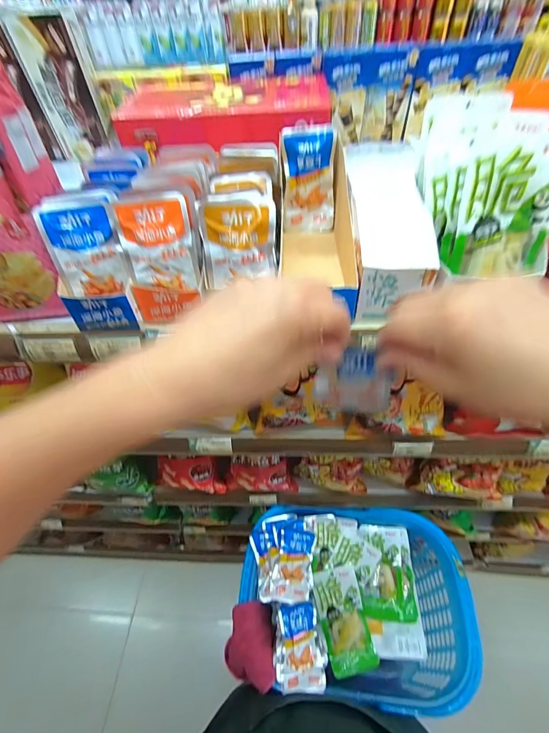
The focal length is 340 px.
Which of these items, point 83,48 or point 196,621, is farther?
point 196,621

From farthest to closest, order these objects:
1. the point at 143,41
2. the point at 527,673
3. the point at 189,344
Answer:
the point at 143,41 > the point at 527,673 > the point at 189,344

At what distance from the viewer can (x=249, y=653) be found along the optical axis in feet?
1.91

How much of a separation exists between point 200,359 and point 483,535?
3.311 ft

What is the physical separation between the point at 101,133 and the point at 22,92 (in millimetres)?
138

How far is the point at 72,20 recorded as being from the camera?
0.60 metres

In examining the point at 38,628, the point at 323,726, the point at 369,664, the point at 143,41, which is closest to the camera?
the point at 323,726

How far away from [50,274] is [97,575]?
3.931ft

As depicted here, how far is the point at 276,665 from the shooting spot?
568mm

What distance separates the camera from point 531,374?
167 mm

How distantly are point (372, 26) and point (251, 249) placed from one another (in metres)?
1.55

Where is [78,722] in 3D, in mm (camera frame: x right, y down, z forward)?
(-563, 1021, 986)

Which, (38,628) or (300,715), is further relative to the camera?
(38,628)

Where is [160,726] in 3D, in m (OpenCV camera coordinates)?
(-0.346, 1.088, 1.038)

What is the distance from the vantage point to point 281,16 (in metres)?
1.27

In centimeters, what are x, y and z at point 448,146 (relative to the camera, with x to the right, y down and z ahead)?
(16.7, -21.2, 33.1)

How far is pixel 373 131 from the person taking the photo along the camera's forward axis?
2.328 ft

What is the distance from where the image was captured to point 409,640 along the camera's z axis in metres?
0.63

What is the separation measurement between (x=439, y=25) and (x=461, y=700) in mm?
1940

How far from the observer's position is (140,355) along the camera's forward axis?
0.580ft

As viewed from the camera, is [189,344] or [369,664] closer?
[189,344]

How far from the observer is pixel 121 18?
1292 mm

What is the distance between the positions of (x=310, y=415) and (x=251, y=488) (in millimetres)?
265
